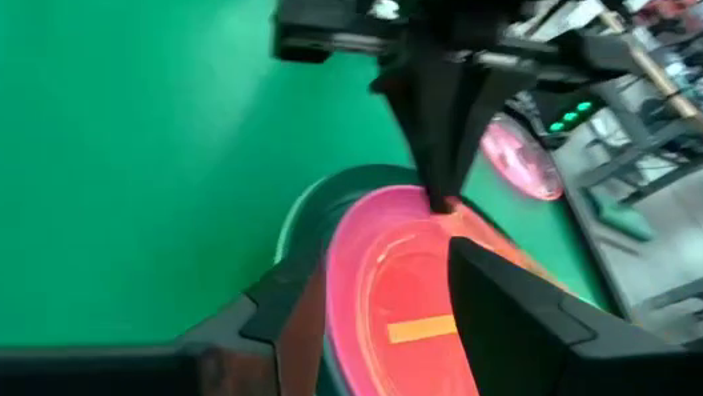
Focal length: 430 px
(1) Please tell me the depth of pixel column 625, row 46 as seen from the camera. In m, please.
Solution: Depth: 0.221 metres.
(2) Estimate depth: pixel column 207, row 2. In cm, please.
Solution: 41.7 centimetres, roughly.
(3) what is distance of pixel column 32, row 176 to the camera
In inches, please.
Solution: 9.2 inches.
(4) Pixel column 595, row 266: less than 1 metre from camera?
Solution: yes
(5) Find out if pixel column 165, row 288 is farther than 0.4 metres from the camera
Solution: no
